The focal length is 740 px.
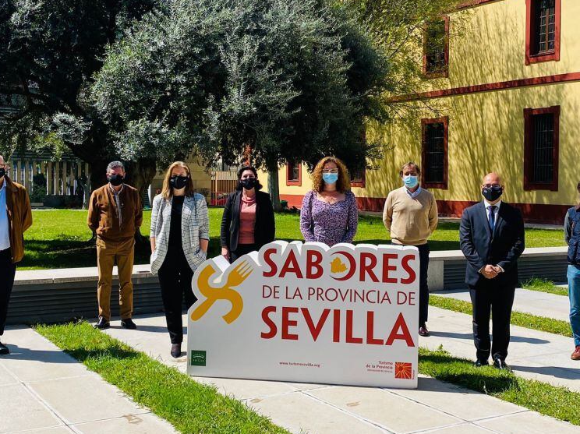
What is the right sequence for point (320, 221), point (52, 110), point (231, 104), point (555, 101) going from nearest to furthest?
point (320, 221), point (231, 104), point (52, 110), point (555, 101)

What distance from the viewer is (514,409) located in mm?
5594

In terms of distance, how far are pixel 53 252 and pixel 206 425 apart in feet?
33.3

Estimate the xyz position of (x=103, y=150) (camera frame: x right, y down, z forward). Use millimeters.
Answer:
(-3394, -1206, 13449)

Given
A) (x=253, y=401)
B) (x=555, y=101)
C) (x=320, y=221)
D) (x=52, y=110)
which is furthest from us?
(x=555, y=101)

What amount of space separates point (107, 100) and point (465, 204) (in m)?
17.6

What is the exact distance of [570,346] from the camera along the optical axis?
25.6ft

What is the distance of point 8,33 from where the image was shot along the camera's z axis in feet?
42.9

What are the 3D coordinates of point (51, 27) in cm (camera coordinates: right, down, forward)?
(-421, -335, 1304)

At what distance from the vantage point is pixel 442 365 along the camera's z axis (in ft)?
22.4

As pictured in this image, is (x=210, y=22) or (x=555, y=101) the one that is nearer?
(x=210, y=22)

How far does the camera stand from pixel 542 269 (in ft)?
41.0

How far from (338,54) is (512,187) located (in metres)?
13.0

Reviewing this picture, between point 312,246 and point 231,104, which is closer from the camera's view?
point 312,246

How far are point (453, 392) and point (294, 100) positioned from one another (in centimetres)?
838

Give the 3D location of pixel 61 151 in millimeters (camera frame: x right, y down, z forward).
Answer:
(-7328, -2107, 23776)

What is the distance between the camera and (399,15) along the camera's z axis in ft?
78.3

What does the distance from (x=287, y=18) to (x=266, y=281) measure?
7.67 metres

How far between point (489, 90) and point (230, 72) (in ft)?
52.7

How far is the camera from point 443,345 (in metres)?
7.81

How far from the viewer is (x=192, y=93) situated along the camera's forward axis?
12330mm

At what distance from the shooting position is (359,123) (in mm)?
16213

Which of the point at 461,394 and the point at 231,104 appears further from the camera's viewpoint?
the point at 231,104
